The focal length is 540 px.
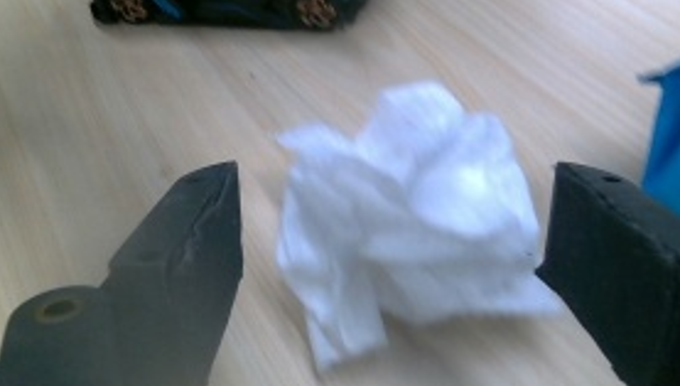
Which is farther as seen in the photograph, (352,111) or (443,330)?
(352,111)

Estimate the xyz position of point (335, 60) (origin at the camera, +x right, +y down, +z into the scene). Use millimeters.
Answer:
(-2, -57, 228)

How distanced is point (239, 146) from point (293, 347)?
8.1 cm

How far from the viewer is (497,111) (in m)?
0.204

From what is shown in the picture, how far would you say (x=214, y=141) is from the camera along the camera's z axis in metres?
0.204

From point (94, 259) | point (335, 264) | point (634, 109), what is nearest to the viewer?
point (335, 264)

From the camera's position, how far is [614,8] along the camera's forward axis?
238 mm

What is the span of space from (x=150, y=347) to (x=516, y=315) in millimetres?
118

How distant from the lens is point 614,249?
0.247 feet

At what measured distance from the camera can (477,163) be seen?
0.113 meters

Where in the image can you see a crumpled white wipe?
(406,205)

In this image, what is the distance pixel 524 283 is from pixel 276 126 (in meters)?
0.111

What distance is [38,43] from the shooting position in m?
0.250

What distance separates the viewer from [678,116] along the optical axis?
6.15 inches

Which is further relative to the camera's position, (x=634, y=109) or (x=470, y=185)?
(x=634, y=109)

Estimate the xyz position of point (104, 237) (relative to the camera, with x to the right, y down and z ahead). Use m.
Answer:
(-0.079, 0.015, 0.181)

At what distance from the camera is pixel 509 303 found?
0.473ft

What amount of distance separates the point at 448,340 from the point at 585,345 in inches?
1.49
